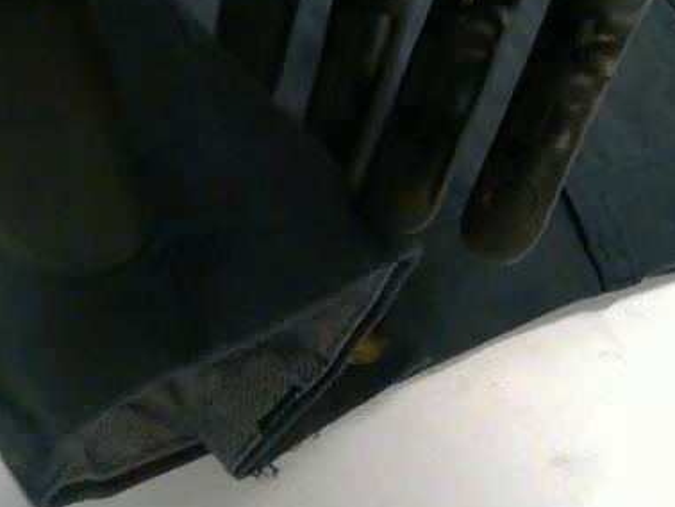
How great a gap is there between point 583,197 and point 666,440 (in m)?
0.09

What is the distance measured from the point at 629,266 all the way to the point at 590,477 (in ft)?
0.26

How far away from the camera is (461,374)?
204 mm

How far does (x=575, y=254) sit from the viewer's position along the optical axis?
0.798 ft

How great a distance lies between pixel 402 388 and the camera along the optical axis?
0.19 metres

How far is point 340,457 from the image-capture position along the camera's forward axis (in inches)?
6.96

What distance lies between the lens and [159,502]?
15.5 cm

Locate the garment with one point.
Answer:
[197,318]

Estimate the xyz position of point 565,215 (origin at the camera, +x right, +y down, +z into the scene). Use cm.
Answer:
(7.8, -1.3, 25.0)

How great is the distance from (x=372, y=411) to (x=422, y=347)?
0.083 feet

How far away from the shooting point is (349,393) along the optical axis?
0.18m

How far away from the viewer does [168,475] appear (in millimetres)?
158

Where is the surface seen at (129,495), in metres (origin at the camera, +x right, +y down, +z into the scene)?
(-0.046, 0.054, 0.153)

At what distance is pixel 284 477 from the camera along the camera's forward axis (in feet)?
0.55
